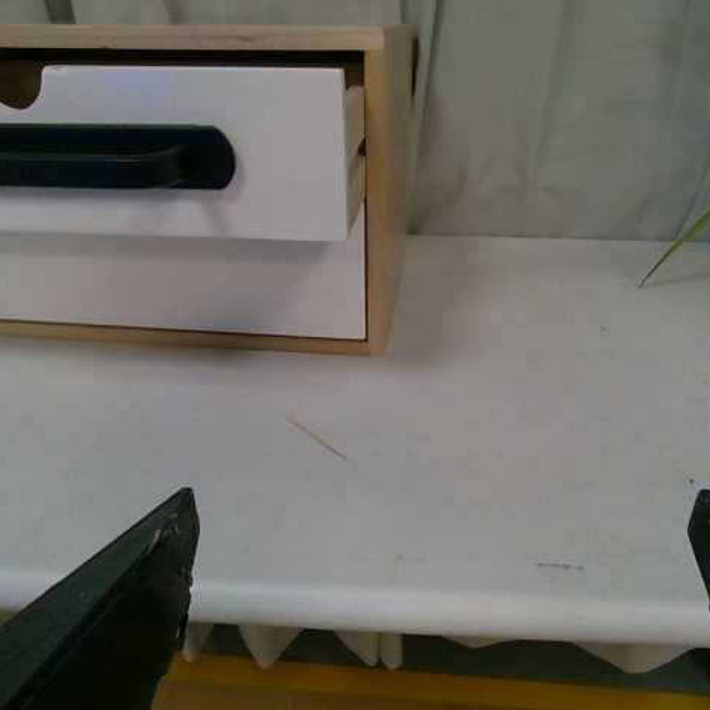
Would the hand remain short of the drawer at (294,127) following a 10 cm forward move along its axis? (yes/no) yes
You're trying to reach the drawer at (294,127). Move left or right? Left, as far as I can tell.
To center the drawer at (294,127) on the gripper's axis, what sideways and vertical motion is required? The gripper should go 4.9 cm left and 2.9 cm up.
